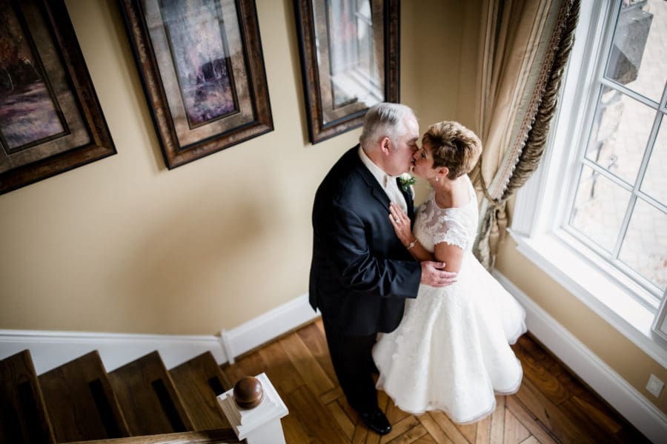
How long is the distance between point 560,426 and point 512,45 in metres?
1.83

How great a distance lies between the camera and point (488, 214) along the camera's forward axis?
2.97 meters

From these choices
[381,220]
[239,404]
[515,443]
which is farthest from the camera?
[515,443]

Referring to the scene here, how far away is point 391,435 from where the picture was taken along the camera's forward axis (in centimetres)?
281

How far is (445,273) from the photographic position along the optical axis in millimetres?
2207

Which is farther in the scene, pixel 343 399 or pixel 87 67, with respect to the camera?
pixel 343 399

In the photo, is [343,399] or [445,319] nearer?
[445,319]

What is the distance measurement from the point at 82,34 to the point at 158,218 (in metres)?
0.86

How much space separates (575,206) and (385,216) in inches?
44.3

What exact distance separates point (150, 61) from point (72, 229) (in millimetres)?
792

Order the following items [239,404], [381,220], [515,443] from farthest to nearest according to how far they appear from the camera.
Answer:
[515,443], [381,220], [239,404]

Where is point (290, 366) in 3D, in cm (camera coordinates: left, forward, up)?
(25, 321, -82)

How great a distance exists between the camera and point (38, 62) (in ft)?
6.31

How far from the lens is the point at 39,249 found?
233 centimetres

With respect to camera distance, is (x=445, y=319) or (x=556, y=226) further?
(x=556, y=226)

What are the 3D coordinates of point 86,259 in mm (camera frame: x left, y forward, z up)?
(1080, 2469, -164)

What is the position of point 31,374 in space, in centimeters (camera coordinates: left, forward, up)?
(131, 245, -66)

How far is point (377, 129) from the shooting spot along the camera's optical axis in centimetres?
207

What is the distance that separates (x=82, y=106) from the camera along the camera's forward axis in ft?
6.82

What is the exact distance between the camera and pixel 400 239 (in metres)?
2.26

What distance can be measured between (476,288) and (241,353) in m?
1.50

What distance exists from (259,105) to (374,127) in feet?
2.05

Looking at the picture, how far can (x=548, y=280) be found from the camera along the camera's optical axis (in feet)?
9.54
